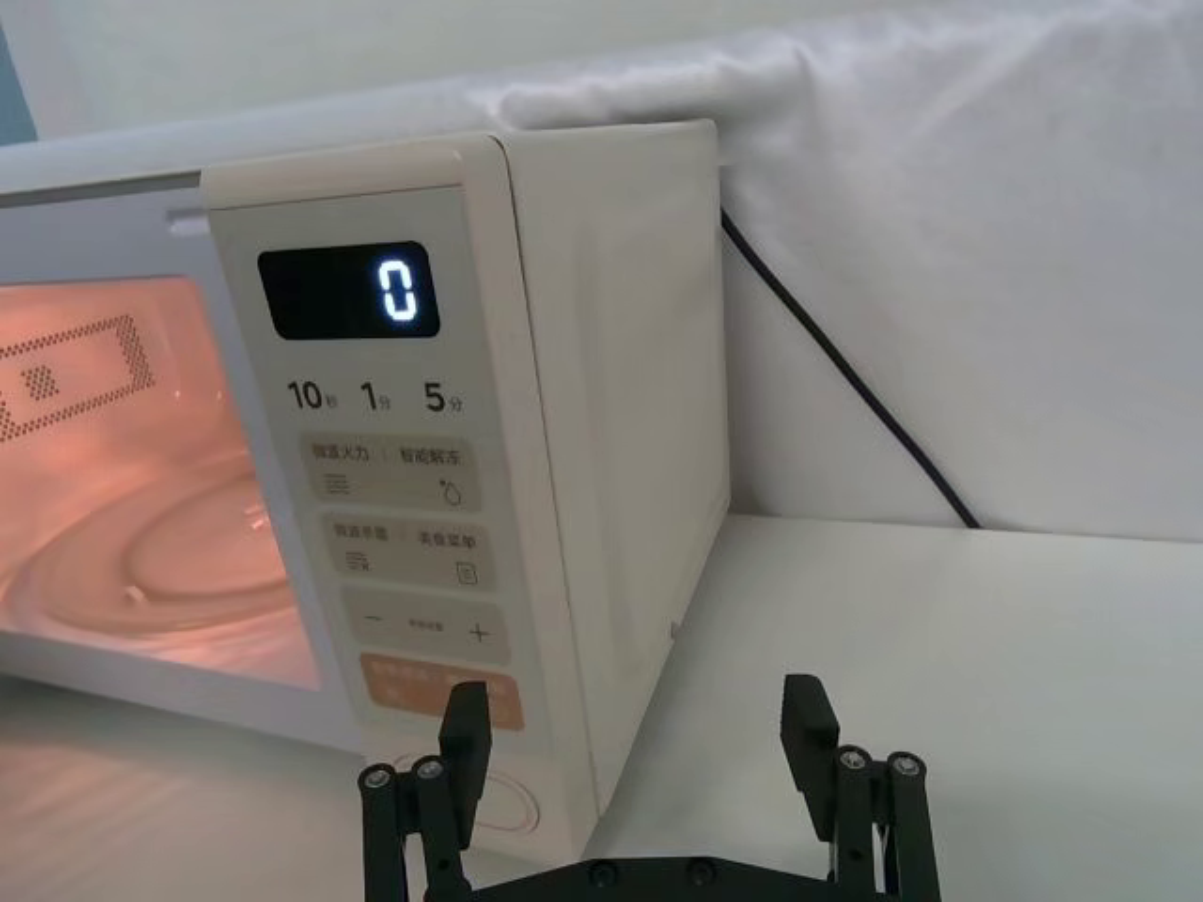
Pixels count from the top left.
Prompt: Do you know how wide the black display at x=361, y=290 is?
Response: The real-world width of the black display at x=361, y=290 is close to 2 centimeters.

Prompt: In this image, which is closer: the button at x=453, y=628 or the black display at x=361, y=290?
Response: The nearer to the camera, of the button at x=453, y=628 and the black display at x=361, y=290, is the black display.

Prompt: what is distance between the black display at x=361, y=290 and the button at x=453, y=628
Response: A straight line from the black display at x=361, y=290 to the button at x=453, y=628 would be 10 centimeters long.

